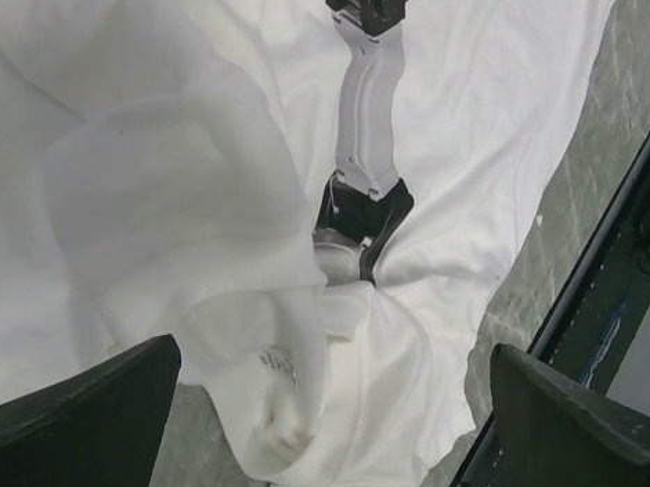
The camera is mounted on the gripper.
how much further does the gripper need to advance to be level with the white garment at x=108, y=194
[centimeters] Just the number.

5.4

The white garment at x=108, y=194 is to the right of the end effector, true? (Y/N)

N

